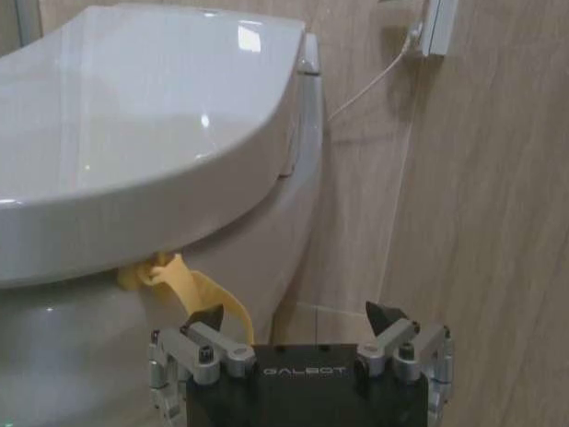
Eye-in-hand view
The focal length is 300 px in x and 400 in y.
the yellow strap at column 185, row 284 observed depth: 19.9 cm
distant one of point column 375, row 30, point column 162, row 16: point column 375, row 30
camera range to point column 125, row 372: 20.0 cm
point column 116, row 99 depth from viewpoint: 28.4 cm
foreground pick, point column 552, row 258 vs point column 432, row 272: point column 552, row 258
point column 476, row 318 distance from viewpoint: 42.9 cm
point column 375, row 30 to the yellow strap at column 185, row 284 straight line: 74.1 cm
